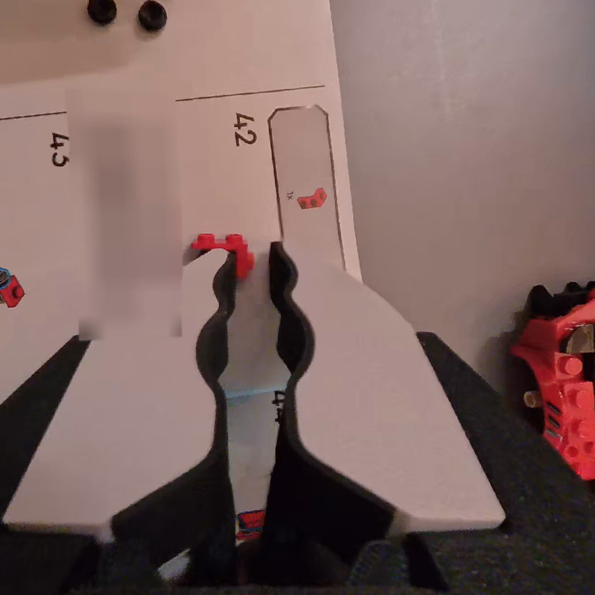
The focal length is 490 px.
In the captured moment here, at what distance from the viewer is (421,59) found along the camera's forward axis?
15.3cm

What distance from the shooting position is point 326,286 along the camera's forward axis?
109mm

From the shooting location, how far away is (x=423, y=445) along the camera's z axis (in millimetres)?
75

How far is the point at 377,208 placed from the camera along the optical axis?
15.3 cm

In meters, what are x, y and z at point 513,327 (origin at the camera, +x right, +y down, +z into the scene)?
(0.068, 0.009, 0.163)

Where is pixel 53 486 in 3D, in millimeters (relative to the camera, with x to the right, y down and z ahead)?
(-34, 26, 66)

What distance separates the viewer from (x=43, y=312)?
5.45 inches

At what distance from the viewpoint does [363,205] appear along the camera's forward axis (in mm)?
152

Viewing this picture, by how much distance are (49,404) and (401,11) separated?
0.480ft

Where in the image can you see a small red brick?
(229, 243)

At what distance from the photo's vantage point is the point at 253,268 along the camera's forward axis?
0.481ft

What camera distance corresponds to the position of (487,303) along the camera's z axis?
0.161 metres
